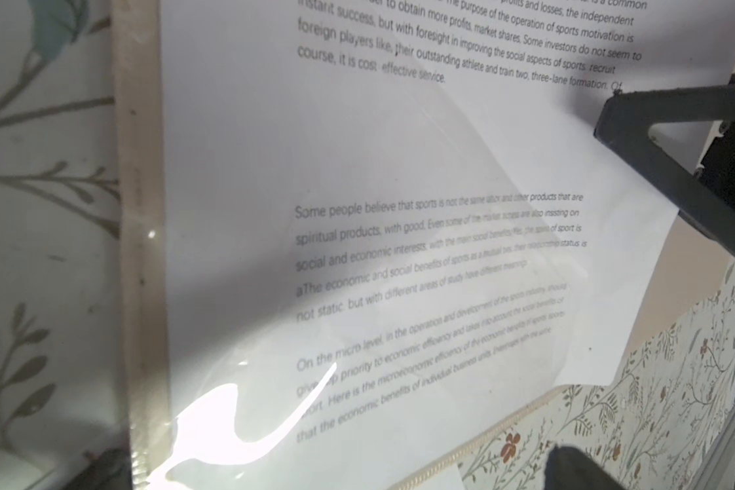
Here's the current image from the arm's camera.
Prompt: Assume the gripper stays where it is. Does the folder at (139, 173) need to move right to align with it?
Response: Yes.

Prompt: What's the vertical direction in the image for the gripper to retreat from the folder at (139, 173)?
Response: Down.

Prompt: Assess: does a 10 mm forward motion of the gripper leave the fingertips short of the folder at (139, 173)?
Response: Yes.

